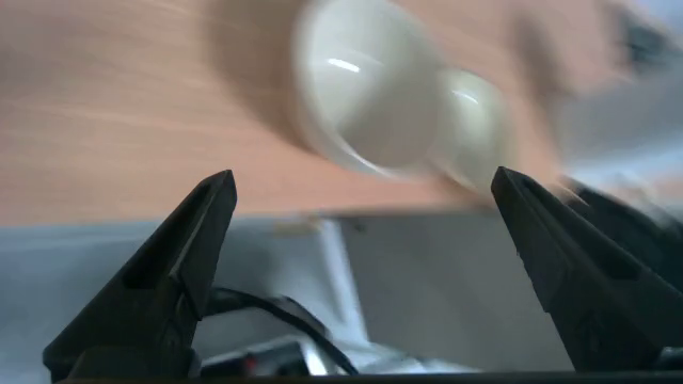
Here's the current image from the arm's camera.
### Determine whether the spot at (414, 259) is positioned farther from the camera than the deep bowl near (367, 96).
yep

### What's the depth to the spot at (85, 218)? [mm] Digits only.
183

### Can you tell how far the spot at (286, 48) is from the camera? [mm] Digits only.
281

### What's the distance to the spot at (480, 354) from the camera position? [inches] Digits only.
28.5

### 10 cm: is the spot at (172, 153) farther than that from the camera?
yep

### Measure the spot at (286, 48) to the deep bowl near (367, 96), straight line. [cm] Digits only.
7.8

